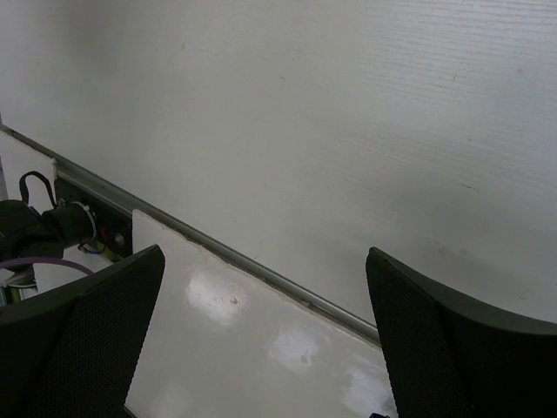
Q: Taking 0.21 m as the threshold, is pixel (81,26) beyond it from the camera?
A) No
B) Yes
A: B
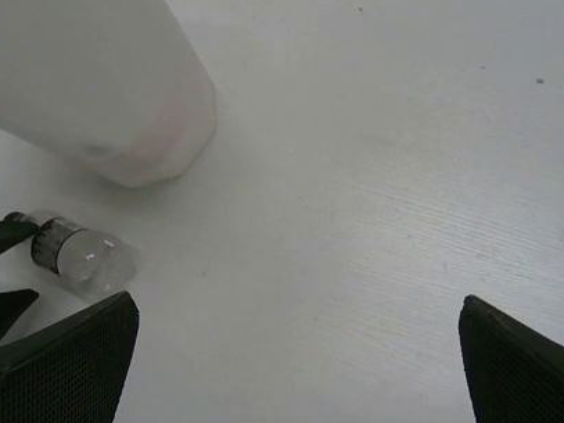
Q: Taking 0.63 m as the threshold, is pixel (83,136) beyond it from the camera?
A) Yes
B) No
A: B
